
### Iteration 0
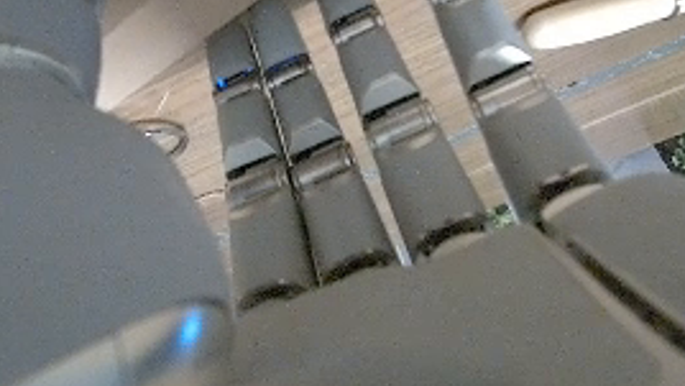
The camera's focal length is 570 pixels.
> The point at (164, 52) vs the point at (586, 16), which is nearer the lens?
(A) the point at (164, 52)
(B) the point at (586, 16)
A
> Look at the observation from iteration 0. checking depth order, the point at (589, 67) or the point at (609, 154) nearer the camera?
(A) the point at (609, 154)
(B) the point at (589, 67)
B

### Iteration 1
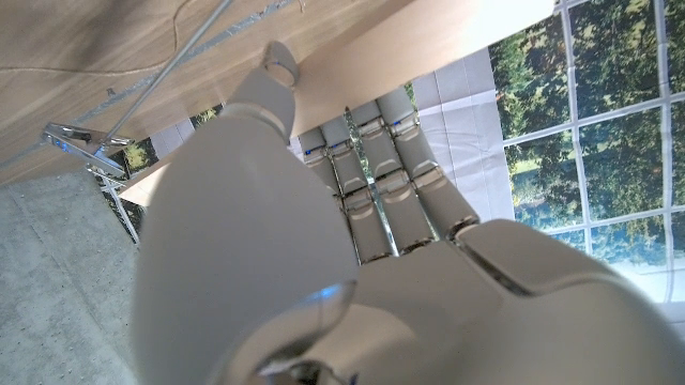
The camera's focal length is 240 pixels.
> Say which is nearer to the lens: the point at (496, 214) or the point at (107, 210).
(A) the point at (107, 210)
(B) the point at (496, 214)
B
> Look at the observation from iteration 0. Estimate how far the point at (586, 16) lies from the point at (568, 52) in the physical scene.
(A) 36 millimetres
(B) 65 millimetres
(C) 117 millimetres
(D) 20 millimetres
B
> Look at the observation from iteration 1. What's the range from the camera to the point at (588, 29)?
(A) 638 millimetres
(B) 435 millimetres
B

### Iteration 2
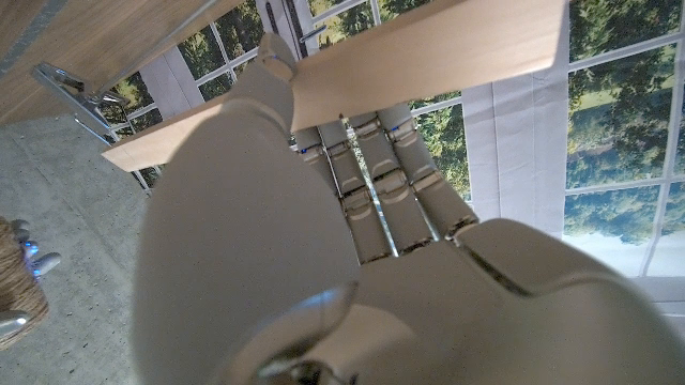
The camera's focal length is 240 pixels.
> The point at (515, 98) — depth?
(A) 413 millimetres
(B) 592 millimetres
A

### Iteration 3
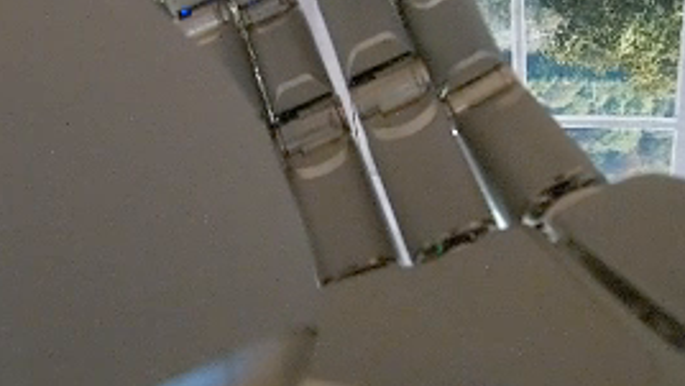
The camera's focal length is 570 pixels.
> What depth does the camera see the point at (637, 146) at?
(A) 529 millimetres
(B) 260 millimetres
A
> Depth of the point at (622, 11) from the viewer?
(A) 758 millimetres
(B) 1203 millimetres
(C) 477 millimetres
C

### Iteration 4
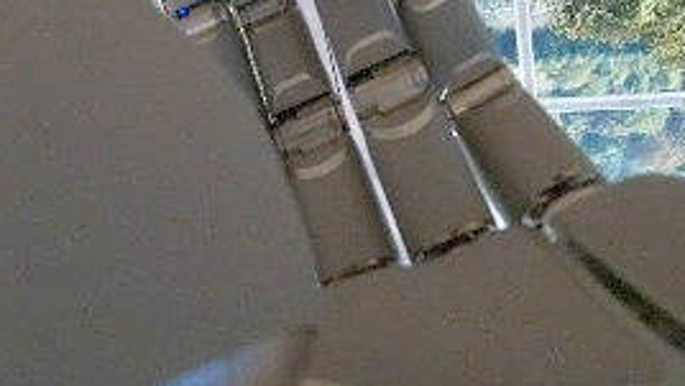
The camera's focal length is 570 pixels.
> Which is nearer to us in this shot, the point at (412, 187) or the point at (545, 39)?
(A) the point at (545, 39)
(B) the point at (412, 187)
B
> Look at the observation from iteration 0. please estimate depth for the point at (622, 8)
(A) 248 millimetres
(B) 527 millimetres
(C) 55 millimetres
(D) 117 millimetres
A
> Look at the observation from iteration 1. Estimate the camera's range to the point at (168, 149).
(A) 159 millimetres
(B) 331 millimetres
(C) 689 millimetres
C
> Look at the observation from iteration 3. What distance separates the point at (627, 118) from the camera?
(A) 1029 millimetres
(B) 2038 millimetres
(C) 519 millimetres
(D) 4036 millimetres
C
